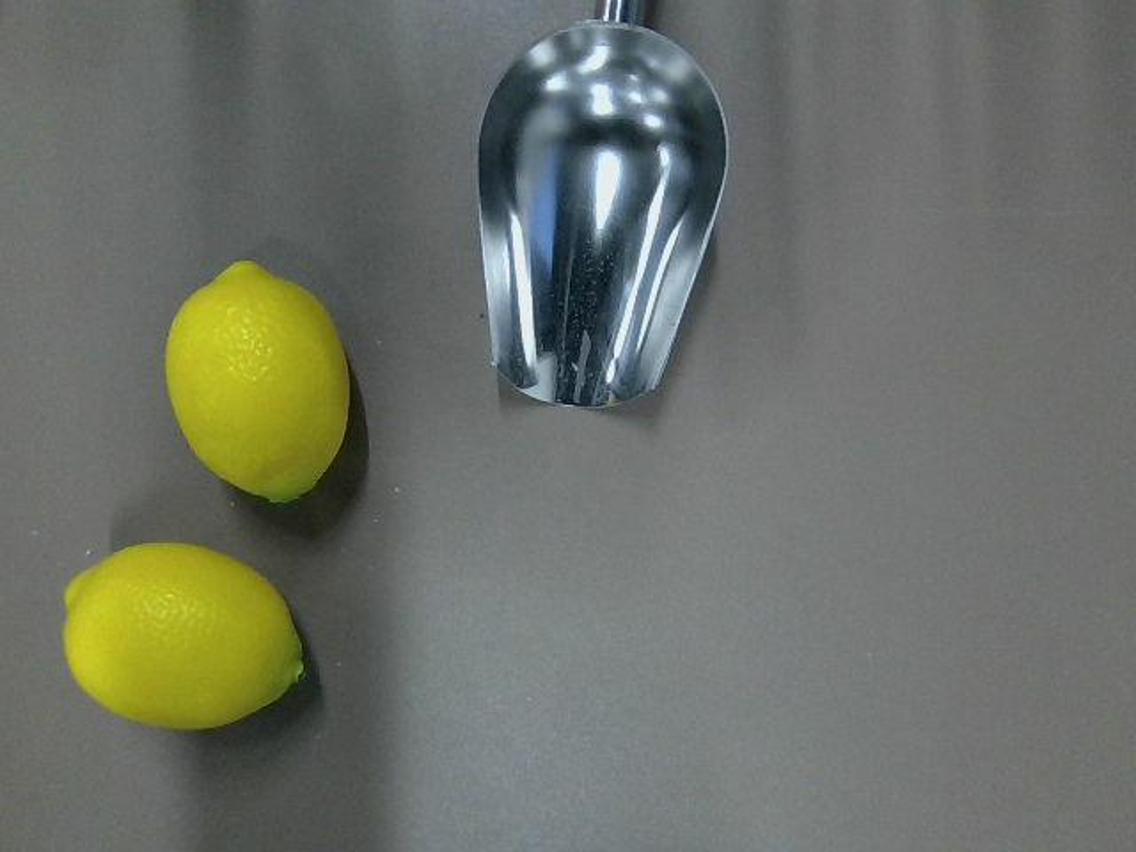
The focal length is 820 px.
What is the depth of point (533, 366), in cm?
35.0
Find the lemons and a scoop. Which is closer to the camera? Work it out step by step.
Lemons: at (258, 377), depth: about 29.5 cm
Scoop: at (604, 213), depth: about 32.8 cm
Compare the depths: 29.5 < 32.8
Answer: lemons
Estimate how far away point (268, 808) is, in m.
0.36
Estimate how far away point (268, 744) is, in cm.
36.2
